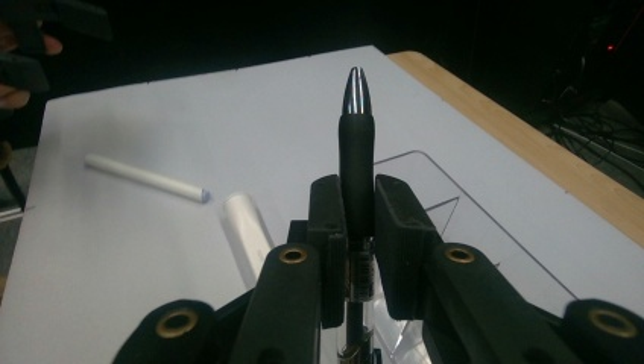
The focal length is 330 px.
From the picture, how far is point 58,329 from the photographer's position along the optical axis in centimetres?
23.0

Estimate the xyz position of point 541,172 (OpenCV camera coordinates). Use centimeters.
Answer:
(26.6, -1.2, 39.8)

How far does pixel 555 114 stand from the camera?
1686 mm

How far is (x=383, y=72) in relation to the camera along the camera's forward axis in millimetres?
537

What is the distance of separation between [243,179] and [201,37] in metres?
0.597

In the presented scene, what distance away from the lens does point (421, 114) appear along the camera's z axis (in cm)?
44.9

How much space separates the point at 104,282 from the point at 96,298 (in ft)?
0.041

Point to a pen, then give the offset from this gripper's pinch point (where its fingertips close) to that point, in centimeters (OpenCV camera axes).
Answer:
(357, 152), offset (0.1, -1.5, -1.9)

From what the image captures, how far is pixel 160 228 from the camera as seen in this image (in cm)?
29.6

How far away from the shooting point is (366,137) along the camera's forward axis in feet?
0.305

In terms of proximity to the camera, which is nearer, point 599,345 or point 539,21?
point 599,345

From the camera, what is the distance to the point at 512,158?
1.274 feet

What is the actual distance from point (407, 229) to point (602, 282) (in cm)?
30.6

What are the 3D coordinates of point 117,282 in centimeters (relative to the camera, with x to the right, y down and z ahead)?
(-16.0, 7.9, 25.7)

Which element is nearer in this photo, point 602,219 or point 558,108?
point 602,219

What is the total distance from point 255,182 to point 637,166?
6.270 feet

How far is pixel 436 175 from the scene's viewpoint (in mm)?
362

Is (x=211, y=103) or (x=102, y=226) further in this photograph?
(x=211, y=103)
